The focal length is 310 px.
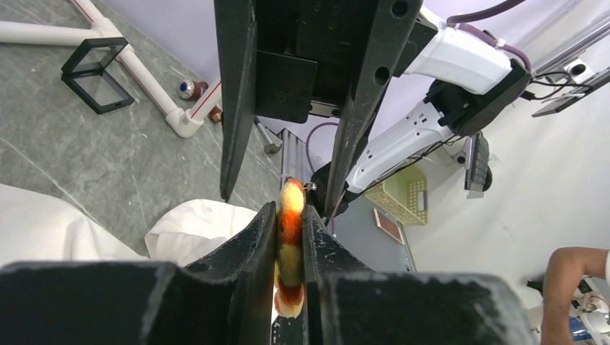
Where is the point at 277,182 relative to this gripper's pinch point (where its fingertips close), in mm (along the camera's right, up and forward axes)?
(-53, -1, 535)

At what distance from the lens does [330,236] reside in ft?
0.33

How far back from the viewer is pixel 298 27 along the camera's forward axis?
0.18 metres

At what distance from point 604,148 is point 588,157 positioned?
0.06m

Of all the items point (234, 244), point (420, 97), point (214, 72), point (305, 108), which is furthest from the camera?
point (420, 97)

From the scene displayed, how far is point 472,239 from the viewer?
5.378ft

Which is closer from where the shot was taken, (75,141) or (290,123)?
(75,141)

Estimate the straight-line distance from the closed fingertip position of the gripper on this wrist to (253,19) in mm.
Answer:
99

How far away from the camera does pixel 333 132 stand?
880mm

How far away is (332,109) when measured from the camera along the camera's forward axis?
0.22 m

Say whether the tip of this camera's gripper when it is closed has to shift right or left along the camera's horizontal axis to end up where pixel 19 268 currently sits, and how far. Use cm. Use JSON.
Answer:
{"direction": "left", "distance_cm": 2.5}

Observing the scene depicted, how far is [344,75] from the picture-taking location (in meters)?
0.20

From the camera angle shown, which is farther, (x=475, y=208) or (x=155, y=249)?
(x=475, y=208)

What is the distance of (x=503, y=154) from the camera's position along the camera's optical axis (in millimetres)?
1242

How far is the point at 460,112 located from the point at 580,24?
0.56 m

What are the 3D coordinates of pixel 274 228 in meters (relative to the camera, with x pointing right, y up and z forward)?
(-0.011, -0.021, 0.119)

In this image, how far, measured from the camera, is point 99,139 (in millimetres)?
420

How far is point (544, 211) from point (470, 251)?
413 millimetres

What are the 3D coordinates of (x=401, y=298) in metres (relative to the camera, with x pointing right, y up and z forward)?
(0.010, -0.013, 0.032)

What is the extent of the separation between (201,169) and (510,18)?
2.537 ft

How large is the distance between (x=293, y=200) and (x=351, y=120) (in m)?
0.06

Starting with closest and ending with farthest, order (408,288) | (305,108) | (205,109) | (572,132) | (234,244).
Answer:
(408,288)
(234,244)
(305,108)
(205,109)
(572,132)

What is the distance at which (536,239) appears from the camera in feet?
5.39

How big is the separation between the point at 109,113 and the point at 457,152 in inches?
36.70

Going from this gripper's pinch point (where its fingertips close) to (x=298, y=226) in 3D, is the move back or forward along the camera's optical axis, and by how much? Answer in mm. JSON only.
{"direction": "back", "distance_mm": 19}

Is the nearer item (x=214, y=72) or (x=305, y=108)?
(x=305, y=108)

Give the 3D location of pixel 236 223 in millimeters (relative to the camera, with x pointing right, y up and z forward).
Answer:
(-109, -80, 501)
